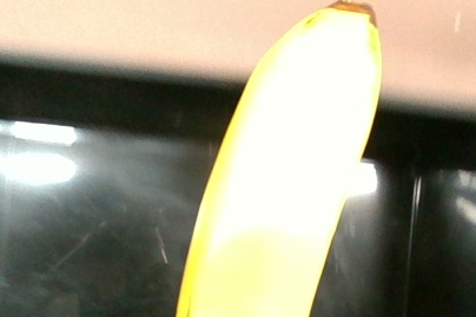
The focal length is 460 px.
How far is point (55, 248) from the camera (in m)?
0.25
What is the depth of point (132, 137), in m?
0.26
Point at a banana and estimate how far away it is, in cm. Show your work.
Position in the image: (298, 132)
Endpoints: (196, 224), (327, 253)
Span in the image = √((327 - 196)² + (253 - 224)²) = 134 px
Actual span ≈ 3.2 cm
Distance from the camera = focal length × actual span / span in the image = 460 × 3.2 / 134 = 11.0 cm
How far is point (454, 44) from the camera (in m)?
0.27
